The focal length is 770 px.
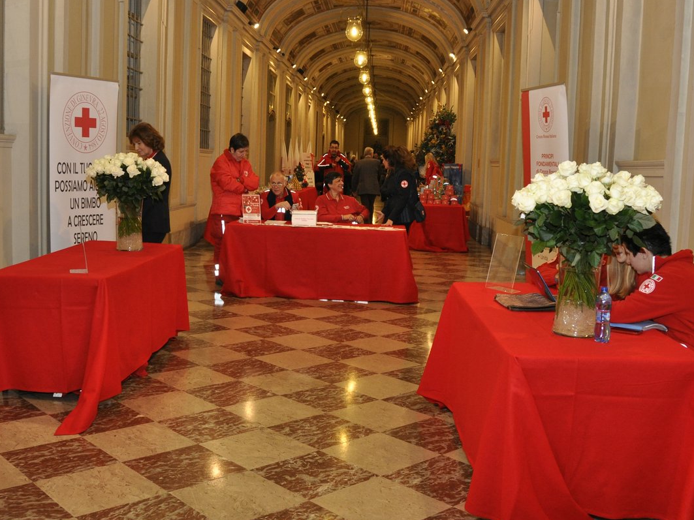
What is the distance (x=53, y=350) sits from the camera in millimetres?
4171

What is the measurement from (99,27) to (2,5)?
1.69m

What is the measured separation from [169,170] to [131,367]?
2.01 meters

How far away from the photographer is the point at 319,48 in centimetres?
2369

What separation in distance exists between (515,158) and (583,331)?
8001mm

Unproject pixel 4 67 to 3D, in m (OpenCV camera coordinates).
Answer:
(-2.71, -1.53, 6.09)

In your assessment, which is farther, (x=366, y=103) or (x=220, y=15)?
(x=366, y=103)

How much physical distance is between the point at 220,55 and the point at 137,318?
9.96 metres

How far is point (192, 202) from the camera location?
38.3ft

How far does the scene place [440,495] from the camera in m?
3.23

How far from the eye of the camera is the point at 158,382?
185 inches

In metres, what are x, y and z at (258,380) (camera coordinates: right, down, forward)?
(-0.56, 0.76, 4.81)

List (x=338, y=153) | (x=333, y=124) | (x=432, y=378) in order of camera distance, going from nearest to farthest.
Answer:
1. (x=432, y=378)
2. (x=338, y=153)
3. (x=333, y=124)

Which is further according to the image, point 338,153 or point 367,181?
point 338,153

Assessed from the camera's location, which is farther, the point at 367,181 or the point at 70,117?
the point at 367,181

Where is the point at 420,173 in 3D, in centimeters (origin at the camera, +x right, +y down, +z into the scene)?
(140, -165, 1465)

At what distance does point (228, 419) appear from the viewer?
13.4 feet

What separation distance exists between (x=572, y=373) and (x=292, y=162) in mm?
13520

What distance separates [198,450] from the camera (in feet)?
11.9

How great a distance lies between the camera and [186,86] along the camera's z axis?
1134cm

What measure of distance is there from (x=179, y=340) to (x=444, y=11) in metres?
13.2

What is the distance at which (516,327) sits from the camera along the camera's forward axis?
3.17m

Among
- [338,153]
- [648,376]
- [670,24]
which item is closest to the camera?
[648,376]
